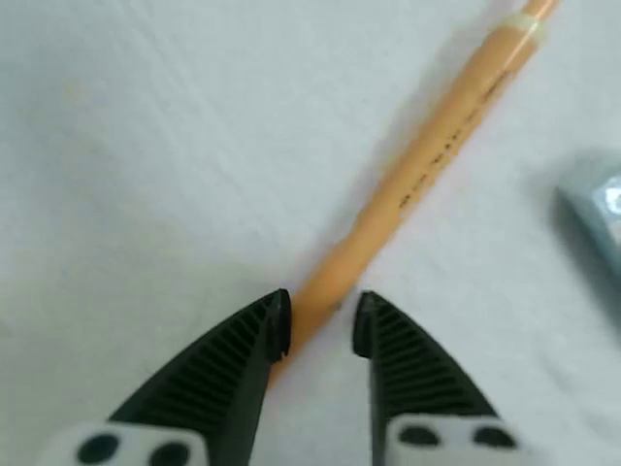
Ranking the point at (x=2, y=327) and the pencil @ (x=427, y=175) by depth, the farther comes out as the point at (x=2, y=327).
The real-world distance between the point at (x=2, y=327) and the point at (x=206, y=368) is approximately 4.5 in.
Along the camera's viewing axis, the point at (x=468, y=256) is 5.5 in out.
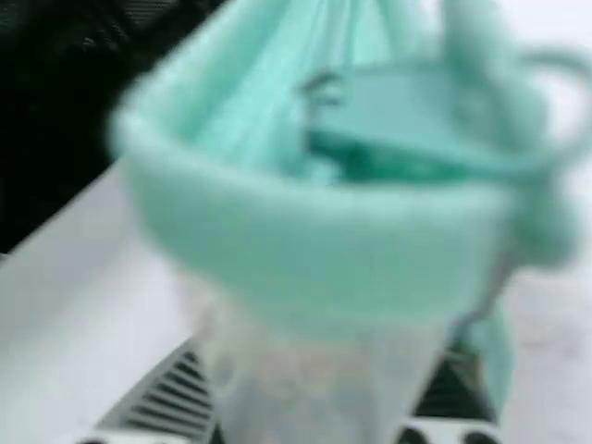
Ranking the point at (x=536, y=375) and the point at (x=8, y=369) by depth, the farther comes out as the point at (x=8, y=369).
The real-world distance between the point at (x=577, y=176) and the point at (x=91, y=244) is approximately 13.3 in.
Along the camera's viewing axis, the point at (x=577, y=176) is 9.3 in out.
